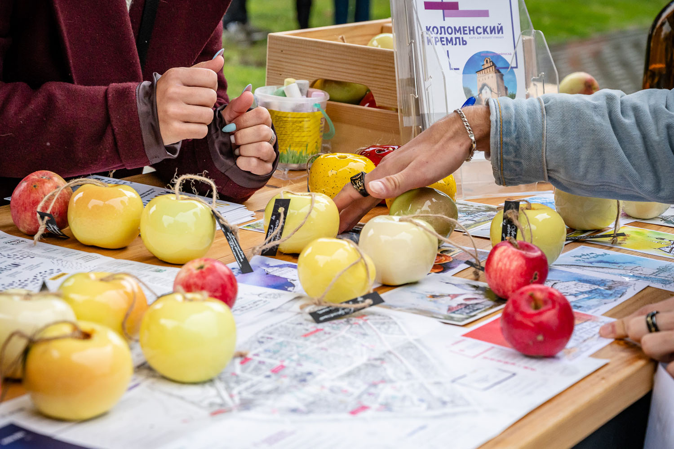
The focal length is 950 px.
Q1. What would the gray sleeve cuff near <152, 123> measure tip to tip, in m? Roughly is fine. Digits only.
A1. 0.09

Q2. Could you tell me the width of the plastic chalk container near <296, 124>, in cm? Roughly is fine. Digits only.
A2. 7

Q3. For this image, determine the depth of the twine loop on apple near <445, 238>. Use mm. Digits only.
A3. 891

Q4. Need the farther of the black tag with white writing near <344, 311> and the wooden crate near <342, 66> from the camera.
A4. wooden crate

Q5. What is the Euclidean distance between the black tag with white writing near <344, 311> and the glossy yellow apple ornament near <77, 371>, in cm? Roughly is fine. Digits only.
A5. 24

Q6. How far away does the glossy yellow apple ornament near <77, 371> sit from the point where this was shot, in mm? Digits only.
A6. 666

